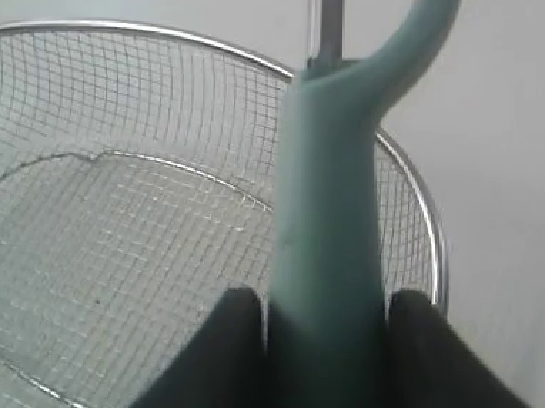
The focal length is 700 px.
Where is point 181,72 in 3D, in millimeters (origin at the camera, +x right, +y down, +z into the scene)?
(-47, -68, 365)

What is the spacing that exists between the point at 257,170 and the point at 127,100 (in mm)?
82

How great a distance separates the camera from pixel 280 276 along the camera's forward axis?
10.6 centimetres

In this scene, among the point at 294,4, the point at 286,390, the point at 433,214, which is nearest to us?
the point at 286,390

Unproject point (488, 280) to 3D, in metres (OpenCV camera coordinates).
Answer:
(0.101, 0.036, 0.326)

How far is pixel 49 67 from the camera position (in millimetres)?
384

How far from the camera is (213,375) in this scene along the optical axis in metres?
0.091

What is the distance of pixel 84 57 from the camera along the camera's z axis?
0.376m

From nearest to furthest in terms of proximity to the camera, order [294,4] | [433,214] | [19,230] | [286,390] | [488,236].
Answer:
[286,390] < [433,214] < [488,236] < [19,230] < [294,4]

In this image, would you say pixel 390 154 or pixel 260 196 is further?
pixel 260 196

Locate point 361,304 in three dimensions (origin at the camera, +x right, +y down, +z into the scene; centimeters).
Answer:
(1.3, 1.5, 10.2)

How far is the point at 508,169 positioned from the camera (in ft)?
1.151

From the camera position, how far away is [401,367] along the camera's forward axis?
95mm

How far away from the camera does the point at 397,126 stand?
374 mm

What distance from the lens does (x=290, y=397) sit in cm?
9.9

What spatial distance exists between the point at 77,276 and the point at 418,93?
0.203 meters

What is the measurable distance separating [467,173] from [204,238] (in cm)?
13.8

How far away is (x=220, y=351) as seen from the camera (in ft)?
0.315

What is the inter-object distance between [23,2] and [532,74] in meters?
0.327

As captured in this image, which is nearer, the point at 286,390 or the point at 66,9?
the point at 286,390

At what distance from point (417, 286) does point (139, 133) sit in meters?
0.188
